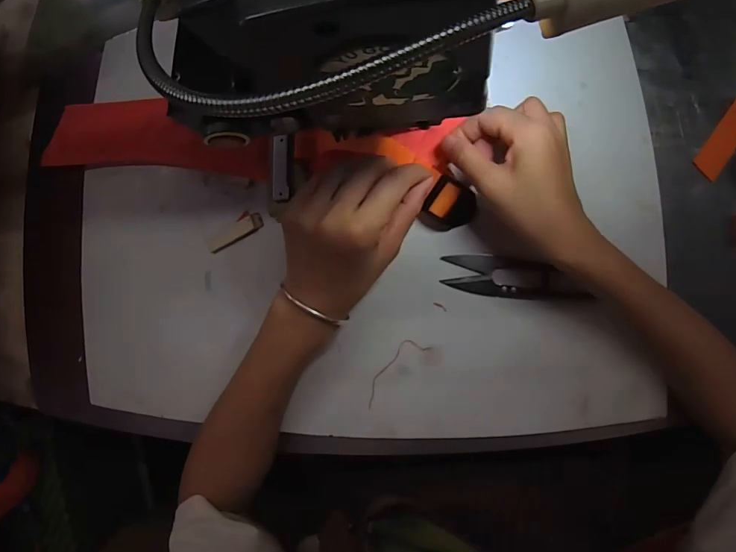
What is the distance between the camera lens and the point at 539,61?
0.326 meters

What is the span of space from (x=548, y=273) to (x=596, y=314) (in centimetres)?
4.8

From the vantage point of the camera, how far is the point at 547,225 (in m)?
0.260

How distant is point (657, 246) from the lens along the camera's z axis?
0.303 m

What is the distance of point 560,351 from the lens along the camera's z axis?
0.308 m

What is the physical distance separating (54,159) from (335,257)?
1.253 ft

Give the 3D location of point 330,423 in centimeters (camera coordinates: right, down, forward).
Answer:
(-3.0, 11.8, 35.2)

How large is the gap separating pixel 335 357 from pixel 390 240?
114mm

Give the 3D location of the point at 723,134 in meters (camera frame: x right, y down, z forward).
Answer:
(0.301, -0.115, 0.290)

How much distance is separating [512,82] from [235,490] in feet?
1.281

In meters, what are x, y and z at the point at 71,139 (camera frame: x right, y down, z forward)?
(-0.327, -0.142, 0.410)

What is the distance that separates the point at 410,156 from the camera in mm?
328

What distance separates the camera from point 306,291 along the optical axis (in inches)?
11.63

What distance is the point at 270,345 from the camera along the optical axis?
0.308 metres

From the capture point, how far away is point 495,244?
324 mm

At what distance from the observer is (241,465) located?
0.321 m

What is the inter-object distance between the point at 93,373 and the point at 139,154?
0.743 ft
